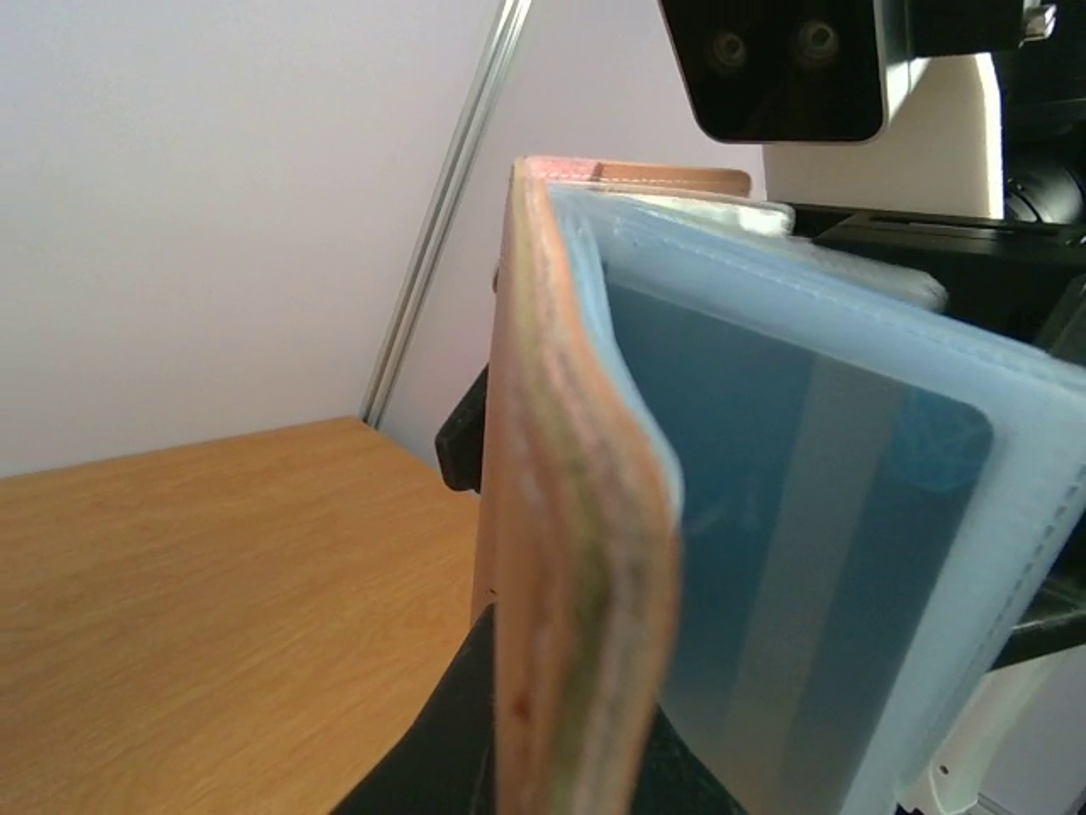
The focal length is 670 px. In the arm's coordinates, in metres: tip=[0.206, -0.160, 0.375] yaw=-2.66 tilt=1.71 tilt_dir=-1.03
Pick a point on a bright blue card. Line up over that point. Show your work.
Bright blue card: at (789, 544)
Spot straight below the gripper: (542, 638)
Gap right in the picture ≈ 0.028 m
Gap up in the picture ≈ 0.001 m
Picture right, in the arm's axes = (cos(yaw), sin(yaw)) = (cos(-2.66), sin(-2.66)) = (-0.886, -0.463)
Picture up, in the arm's axes = (-sin(yaw), cos(yaw)) = (0.463, -0.886)
Move = gap right × picture right + gap up × picture up = 0.028 × (-0.886, -0.463) + 0.001 × (0.463, -0.886) = (-0.024, -0.014) m
Goal = tip + move = (0.206, -0.160) + (-0.024, -0.014) = (0.182, -0.174) m
Length of the move = √((-0.024)² + (-0.014)²) = 0.028 m
Lined up before the move (within 0.02 m)? 0.028 ≥ 0.02, so no
